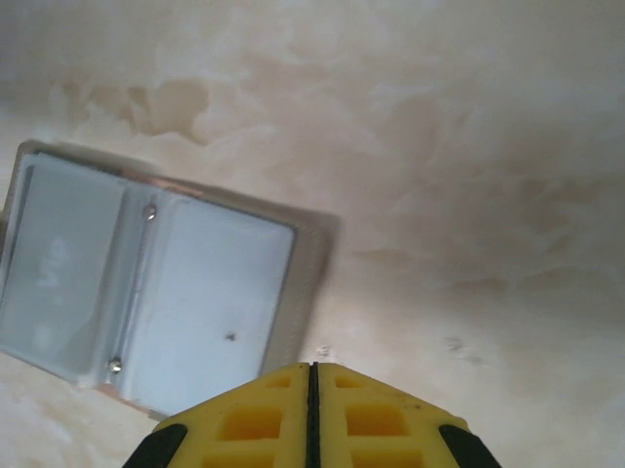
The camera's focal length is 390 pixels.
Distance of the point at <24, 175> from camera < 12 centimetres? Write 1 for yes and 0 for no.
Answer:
0
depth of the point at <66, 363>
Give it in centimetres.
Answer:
17.3
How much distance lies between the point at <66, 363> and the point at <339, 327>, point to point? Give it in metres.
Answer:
0.126
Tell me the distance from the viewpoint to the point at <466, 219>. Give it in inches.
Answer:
5.7
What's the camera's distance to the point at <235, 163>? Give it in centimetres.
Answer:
16.4
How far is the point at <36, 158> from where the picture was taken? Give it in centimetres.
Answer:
17.6
